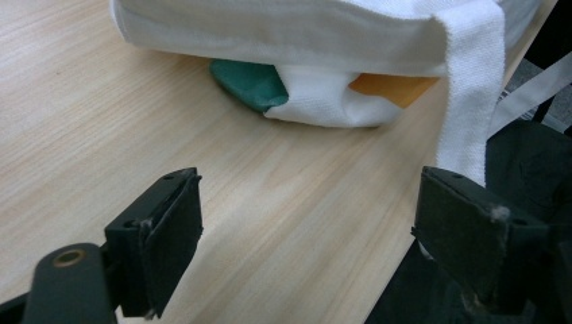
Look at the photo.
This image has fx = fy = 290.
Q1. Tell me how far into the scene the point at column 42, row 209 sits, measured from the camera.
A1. 11.7cm.

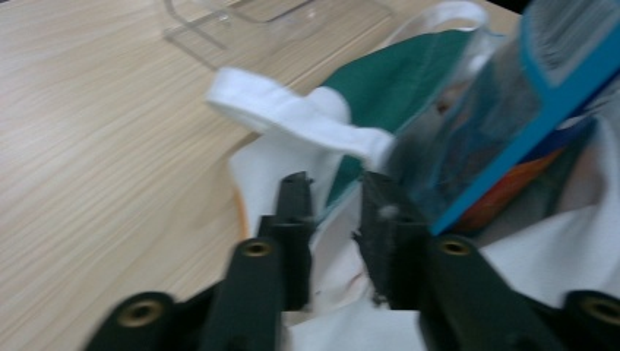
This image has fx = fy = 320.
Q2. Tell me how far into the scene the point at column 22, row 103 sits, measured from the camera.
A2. 26.1cm.

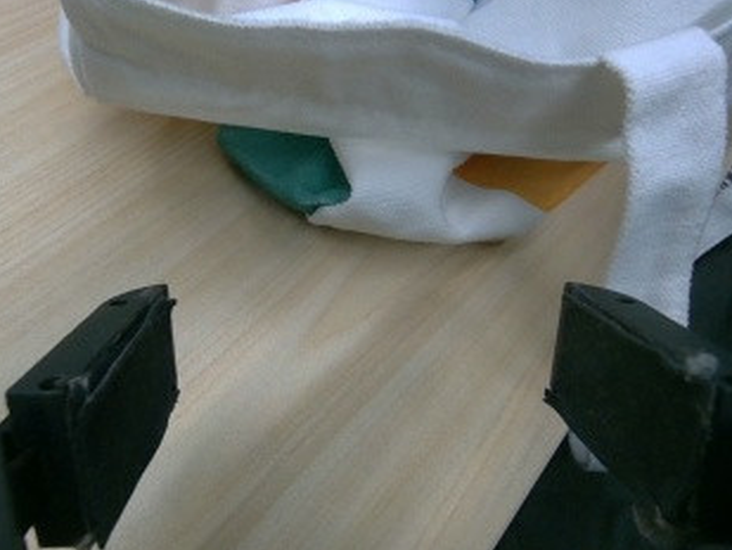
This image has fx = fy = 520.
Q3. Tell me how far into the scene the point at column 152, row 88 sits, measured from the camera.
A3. 12.2cm.

